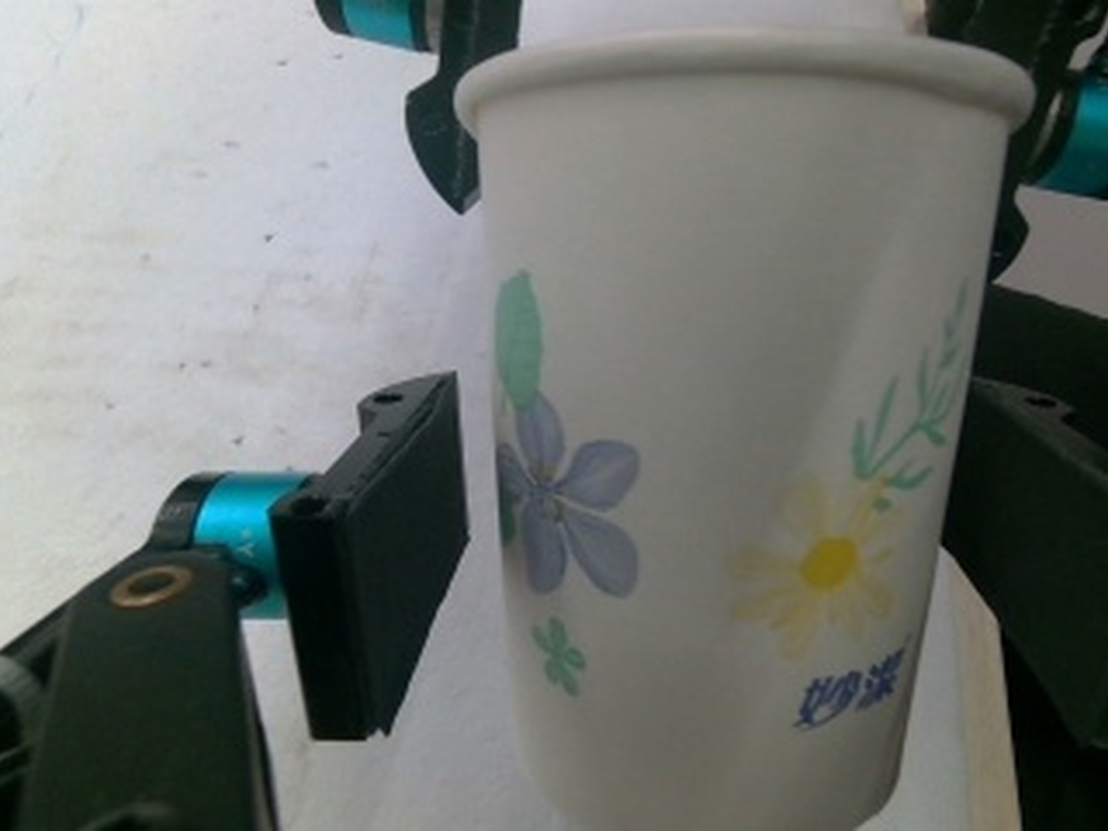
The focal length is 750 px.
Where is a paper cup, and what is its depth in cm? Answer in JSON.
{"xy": [718, 431], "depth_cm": 6.8}
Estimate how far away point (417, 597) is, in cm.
8.5
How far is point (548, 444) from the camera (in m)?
0.076
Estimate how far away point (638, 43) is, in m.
0.061
